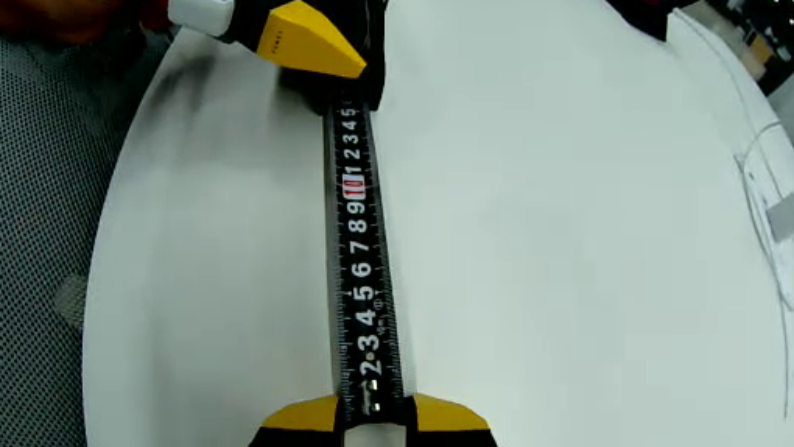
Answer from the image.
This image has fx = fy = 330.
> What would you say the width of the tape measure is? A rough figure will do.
2cm
